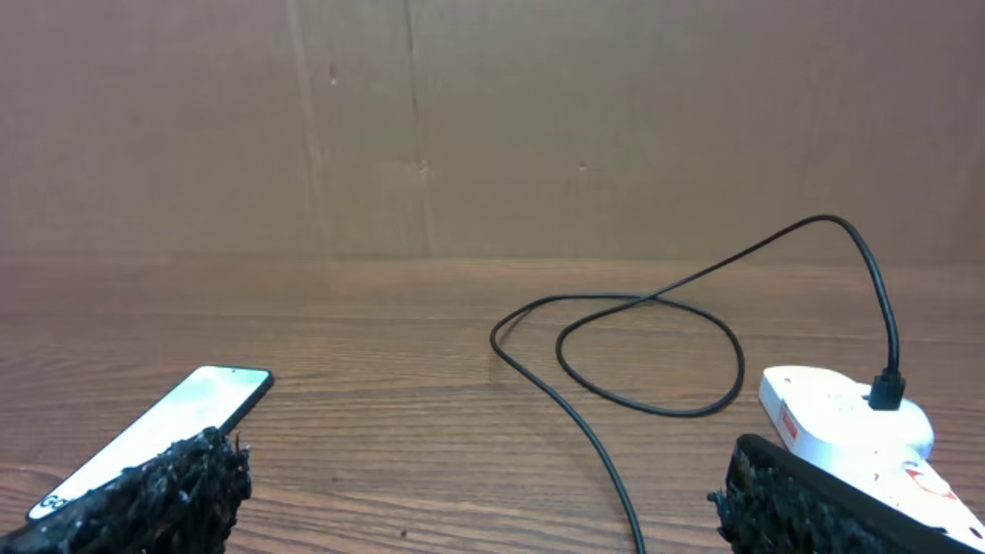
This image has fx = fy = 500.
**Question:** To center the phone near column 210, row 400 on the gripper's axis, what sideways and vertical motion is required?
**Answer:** Aligning the claw with the phone near column 210, row 400 in the end effector's frame takes 8.8 inches left and 7.2 inches down.

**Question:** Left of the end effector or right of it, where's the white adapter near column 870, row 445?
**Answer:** Right, I think.

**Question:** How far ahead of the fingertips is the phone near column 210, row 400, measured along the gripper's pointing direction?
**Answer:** Approx. 9.6 inches.

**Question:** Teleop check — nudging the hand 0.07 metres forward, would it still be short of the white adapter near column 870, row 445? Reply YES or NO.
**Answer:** YES

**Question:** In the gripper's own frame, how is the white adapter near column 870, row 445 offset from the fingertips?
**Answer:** Go 8.1 inches right, 4.9 inches down and 5.3 inches forward.

